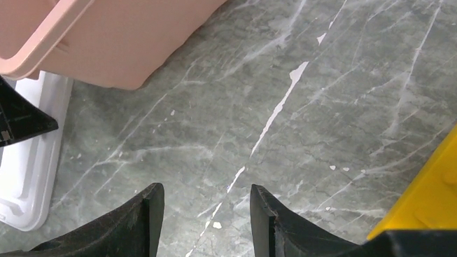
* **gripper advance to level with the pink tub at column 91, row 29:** 13.9 centimetres.
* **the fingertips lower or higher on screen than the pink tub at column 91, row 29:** Lower.
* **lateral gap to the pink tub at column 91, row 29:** 9.2 centimetres to the left.
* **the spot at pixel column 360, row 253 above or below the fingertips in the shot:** Below.
